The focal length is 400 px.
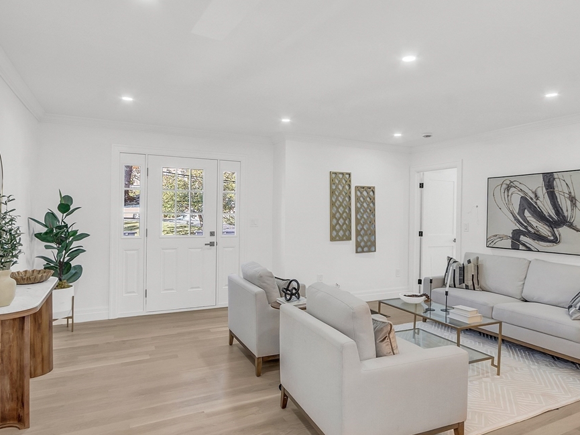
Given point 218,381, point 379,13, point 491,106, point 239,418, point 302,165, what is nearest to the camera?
point 379,13

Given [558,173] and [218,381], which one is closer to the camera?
[218,381]

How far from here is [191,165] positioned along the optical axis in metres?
5.27

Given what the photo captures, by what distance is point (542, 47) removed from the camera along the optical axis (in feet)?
8.16

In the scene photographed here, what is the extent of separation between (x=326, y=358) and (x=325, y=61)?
2.00m

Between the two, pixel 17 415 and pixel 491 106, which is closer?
pixel 17 415

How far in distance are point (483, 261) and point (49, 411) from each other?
4.49 metres

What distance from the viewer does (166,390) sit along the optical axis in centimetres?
296

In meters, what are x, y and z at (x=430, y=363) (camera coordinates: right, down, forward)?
(0.75, 0.78, 2.09)

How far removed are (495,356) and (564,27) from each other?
2828 mm

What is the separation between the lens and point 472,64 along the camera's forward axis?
9.18 ft

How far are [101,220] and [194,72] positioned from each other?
8.44 feet

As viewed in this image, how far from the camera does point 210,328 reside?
451 cm

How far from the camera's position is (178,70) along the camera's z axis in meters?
3.07

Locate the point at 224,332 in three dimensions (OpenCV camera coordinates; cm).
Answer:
(-71, 126, 434)

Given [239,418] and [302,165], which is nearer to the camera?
[239,418]

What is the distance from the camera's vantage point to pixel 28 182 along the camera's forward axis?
13.5ft

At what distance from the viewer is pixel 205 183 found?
5.36 metres

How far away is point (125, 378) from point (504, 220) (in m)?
4.38

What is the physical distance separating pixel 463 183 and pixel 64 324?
5293 millimetres

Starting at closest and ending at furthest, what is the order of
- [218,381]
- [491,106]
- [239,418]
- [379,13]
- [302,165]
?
[379,13]
[239,418]
[218,381]
[491,106]
[302,165]

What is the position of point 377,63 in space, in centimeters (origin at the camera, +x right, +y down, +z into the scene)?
(63, -111, 282)

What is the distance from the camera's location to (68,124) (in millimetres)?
4658
